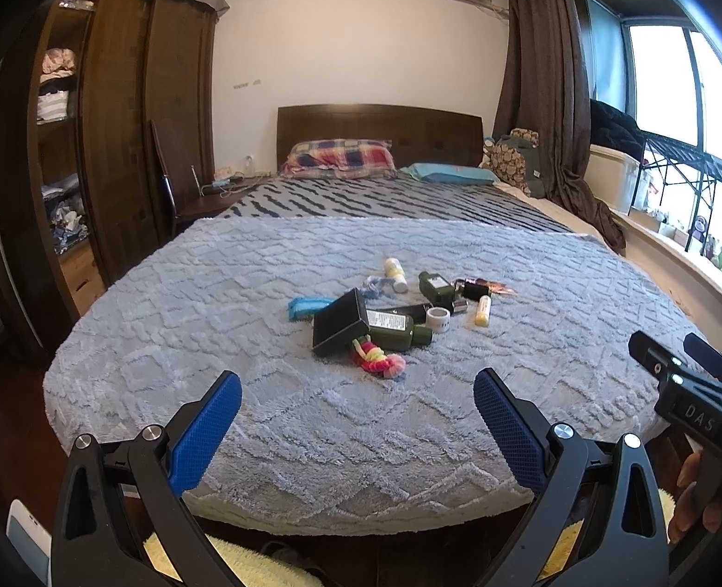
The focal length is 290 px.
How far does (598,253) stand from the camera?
69.0 cm

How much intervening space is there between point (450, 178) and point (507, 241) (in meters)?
0.968

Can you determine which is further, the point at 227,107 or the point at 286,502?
the point at 227,107

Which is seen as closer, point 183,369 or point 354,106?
point 183,369

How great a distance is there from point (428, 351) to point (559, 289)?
1.187 feet

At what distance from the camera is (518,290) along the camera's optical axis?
0.479 metres

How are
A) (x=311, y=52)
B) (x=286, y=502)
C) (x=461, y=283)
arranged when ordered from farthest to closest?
(x=311, y=52) → (x=461, y=283) → (x=286, y=502)

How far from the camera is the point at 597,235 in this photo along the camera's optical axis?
944mm

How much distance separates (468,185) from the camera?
154.0 centimetres

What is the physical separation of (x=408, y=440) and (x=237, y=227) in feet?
2.267

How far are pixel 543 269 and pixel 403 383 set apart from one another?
1.596ft

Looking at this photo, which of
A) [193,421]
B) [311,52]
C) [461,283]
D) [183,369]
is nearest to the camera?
[193,421]

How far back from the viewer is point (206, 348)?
0.333m

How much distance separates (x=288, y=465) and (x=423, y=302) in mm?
316

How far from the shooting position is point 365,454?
23.6cm

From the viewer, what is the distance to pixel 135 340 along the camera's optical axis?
0.325 m

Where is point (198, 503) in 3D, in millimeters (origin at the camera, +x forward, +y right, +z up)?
(190, -161, -209)

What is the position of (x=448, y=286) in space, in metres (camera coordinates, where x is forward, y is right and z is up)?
(0.444, 0.141, 0.011)

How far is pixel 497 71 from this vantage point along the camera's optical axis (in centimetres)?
148.3

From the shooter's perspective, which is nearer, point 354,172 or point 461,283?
point 461,283

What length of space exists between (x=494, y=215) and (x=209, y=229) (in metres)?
1.011

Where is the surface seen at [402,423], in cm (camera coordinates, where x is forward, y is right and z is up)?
(26.1, 4.1, -12.9)

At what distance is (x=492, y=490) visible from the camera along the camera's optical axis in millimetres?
226
